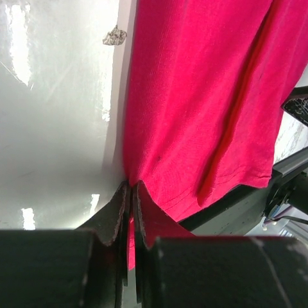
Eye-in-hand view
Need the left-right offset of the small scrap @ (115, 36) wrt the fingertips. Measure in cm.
left 0.6 cm
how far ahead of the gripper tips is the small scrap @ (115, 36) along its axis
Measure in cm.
1.8 cm
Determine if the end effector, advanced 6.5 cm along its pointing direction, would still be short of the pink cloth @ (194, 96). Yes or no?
no
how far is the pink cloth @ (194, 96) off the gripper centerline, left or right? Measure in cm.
right 3.7 cm
